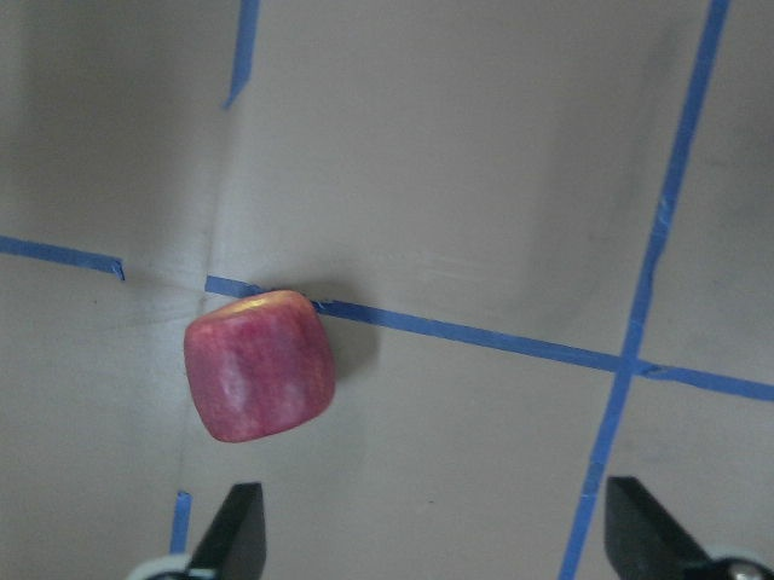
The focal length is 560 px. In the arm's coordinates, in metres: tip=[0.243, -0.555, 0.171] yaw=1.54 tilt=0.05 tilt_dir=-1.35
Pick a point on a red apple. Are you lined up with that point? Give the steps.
Red apple: at (259, 359)
Going straight down, the gripper lands at: (425, 351)
Error right in the image ≈ -0.084 m
Error up in the image ≈ 0.009 m
Image right, in the arm's axes = (cos(yaw), sin(yaw)) = (cos(1.54), sin(1.54)) = (0.031, 1.000)
Image up, in the arm's axes = (-sin(yaw), cos(yaw)) = (-1.000, 0.031)
Move = error right × image right + error up × image up = -0.084 × (0.031, 1.000) + 0.009 × (-1.000, 0.031) = (-0.012, -0.084) m
Goal = tip + move = (0.243, -0.555) + (-0.012, -0.084) = (0.231, -0.639) m
Length of the move = √((-0.012)² + (-0.084)²) = 0.085 m
Lined up (within 0.02 m)? 0.085 ≥ 0.02, so no
